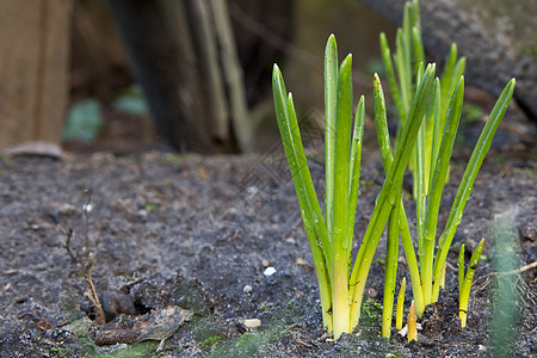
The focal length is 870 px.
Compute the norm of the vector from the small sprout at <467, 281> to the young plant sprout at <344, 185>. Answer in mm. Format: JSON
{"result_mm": 82}
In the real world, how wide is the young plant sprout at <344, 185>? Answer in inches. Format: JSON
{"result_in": 2.0}
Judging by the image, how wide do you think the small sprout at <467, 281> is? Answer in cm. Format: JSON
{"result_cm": 0.7}
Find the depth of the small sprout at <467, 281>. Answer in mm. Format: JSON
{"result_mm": 426}
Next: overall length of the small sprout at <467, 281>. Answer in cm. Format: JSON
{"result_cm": 4.4}
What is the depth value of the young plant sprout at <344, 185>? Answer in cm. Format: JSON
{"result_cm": 40.3}
